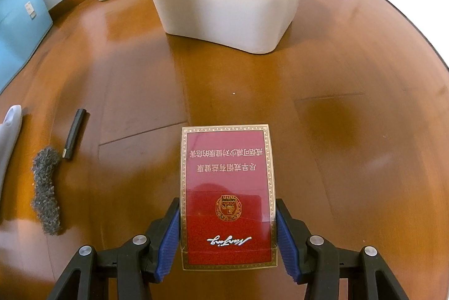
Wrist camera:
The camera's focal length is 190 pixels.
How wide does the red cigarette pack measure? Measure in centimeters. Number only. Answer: 5.4
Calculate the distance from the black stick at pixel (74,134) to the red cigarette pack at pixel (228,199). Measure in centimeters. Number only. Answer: 24.7
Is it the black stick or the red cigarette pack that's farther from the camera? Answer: black stick
